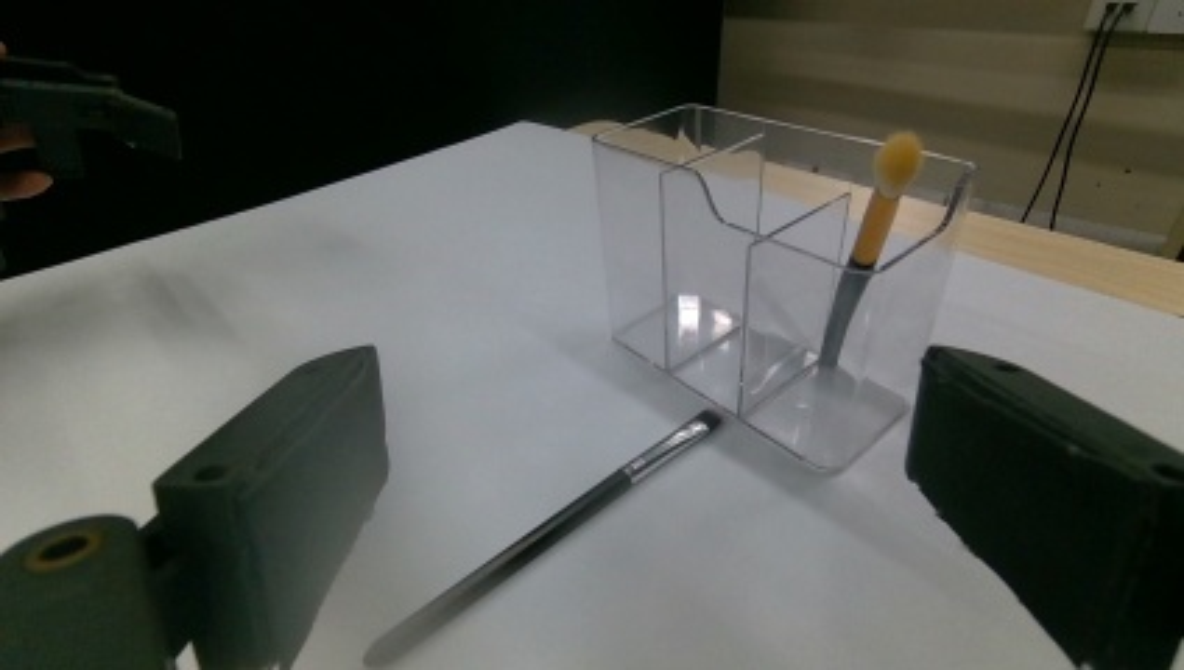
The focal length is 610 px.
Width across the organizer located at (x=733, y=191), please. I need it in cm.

13.0 centimeters wide.

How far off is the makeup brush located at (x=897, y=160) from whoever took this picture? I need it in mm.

I'd say 127 millimeters.

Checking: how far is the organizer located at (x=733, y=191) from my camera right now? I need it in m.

The depth is 0.246 meters.

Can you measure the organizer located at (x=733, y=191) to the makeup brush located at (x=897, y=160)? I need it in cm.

Approximately 12.1 centimeters.

